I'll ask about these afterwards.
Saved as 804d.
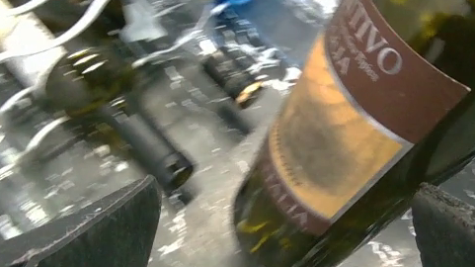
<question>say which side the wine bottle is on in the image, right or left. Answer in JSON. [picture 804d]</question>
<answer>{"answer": "right"}</answer>
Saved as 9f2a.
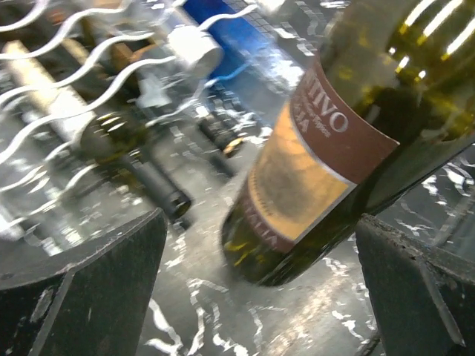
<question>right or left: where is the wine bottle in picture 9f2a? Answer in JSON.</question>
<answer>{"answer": "right"}</answer>
